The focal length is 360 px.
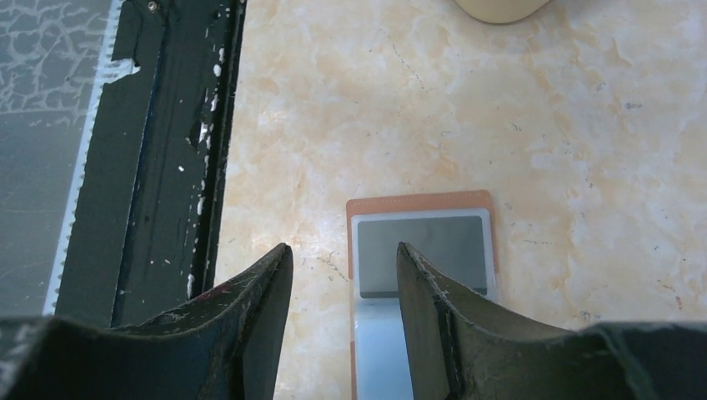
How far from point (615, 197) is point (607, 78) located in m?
0.09

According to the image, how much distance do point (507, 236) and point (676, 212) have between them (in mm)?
110

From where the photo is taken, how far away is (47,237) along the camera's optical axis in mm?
305

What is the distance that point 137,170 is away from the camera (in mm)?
307

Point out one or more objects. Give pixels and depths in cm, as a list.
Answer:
- black base rail (167, 150): 31.0 cm
- card holder (417, 202): 26.4 cm
- grey rectangle (452, 243): 24.5 cm

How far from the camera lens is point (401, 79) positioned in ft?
0.96

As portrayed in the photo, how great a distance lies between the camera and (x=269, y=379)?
10.7cm

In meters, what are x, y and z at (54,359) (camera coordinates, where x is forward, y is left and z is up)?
(0.034, 0.028, -0.015)

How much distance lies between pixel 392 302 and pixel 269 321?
15.1 centimetres

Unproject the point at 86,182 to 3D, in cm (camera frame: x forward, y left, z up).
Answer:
(31.1, 23.3, 1.8)

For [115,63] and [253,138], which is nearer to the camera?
[253,138]

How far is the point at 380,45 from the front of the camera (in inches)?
11.89

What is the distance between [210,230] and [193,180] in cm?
4.6

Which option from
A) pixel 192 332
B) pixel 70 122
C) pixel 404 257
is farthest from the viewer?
pixel 70 122

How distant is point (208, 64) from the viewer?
1.066ft

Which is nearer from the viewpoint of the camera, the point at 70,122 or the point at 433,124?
the point at 433,124

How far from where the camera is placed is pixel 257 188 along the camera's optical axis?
0.29 m

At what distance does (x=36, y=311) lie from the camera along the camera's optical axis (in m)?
0.29
